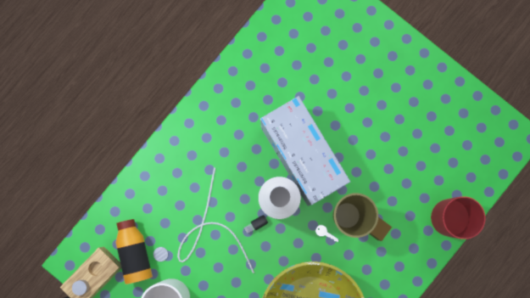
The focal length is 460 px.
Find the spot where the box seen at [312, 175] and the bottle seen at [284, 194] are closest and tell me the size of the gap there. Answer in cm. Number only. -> 0.6
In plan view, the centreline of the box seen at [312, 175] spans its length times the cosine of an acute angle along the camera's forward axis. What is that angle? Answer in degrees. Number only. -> 26
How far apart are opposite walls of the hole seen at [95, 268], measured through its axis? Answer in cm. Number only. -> 2.4
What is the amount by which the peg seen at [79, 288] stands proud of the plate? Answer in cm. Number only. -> 1.3
